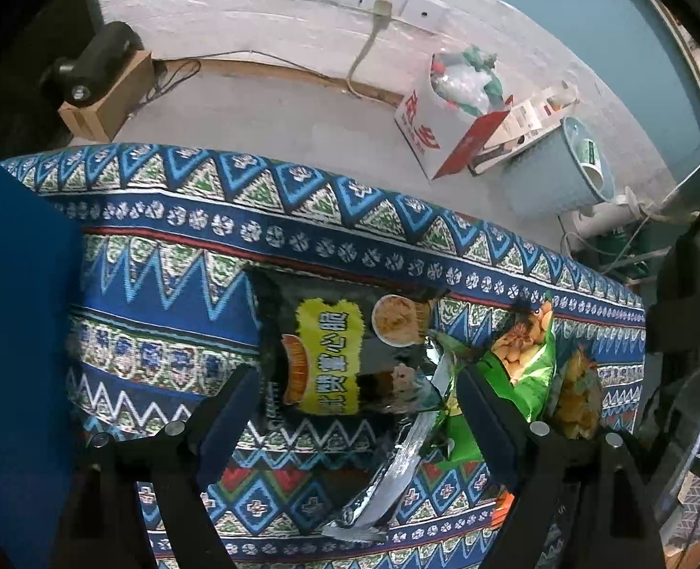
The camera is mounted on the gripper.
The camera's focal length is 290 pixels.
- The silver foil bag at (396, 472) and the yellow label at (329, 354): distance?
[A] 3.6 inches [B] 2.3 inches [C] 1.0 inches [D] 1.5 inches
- A
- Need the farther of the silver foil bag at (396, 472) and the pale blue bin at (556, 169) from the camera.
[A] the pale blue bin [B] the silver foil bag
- A
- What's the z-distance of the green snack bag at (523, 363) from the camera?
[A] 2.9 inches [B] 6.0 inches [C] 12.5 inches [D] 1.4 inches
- B
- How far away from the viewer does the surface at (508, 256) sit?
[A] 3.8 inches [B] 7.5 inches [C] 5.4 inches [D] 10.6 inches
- B
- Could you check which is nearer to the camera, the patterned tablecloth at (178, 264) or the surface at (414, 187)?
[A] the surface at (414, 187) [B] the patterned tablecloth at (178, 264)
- B
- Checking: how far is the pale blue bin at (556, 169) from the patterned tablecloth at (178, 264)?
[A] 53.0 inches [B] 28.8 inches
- B
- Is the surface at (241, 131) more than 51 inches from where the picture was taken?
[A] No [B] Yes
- A
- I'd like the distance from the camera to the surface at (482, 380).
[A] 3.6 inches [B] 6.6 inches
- A
